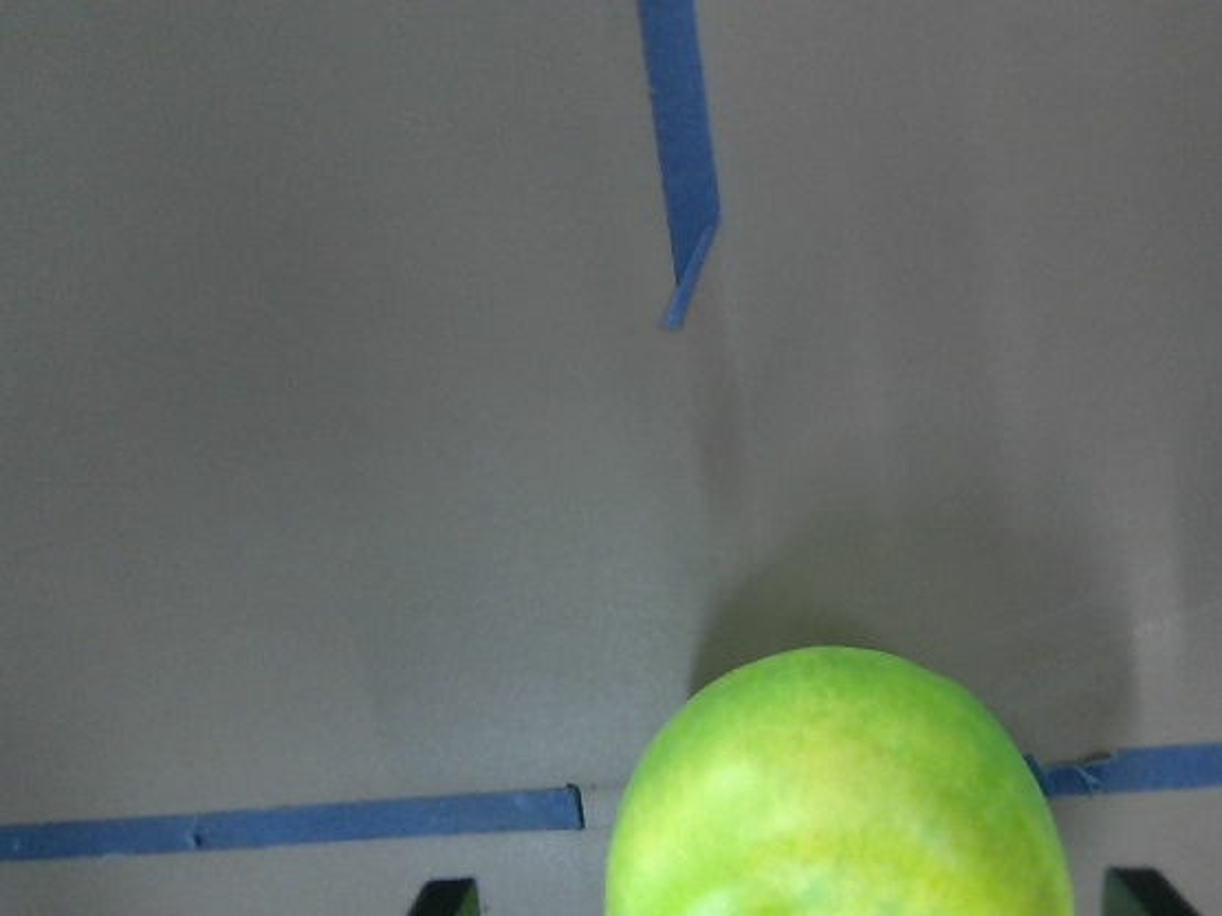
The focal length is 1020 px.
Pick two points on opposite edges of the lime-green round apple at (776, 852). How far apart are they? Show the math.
Real size ≈ 7.4 cm
Edge pixels: (611, 852), (1062, 852)
Size in the image = 1062 − 611 = 451 px
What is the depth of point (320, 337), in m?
0.203
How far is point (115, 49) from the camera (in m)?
0.194
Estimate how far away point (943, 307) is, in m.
0.186
